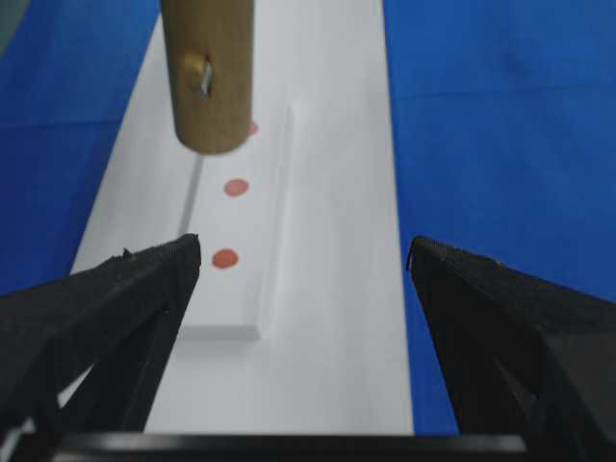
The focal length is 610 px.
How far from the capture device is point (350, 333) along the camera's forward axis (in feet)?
1.200

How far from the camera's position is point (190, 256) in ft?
0.515

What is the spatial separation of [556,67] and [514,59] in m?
0.035

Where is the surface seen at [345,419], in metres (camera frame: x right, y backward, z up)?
(0.026, -0.332, -0.104)

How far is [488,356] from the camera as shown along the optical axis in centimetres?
13.1

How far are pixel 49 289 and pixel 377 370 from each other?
0.261 m

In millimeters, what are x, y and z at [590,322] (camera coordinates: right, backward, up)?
(46, -96, -15)

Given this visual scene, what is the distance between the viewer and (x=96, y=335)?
0.105 meters

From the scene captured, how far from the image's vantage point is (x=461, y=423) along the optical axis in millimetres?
127

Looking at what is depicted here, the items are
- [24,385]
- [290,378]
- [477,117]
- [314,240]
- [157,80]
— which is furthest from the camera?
[157,80]

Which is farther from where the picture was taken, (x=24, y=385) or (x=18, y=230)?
(x=18, y=230)

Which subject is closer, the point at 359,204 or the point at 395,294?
the point at 395,294

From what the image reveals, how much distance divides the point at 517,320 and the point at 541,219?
33.8 centimetres

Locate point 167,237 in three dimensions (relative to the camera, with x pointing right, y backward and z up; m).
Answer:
(-0.091, -0.431, -0.007)

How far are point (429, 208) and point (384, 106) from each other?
0.111 metres

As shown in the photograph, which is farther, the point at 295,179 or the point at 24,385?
the point at 295,179

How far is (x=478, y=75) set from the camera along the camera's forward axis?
20.27 inches

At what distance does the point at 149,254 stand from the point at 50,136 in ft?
1.416

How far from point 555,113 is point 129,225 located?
1.102ft

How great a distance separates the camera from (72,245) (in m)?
0.441

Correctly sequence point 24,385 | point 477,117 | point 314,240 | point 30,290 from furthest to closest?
point 477,117 → point 314,240 → point 30,290 → point 24,385

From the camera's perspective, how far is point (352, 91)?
512mm

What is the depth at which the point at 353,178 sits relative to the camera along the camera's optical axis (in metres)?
0.447
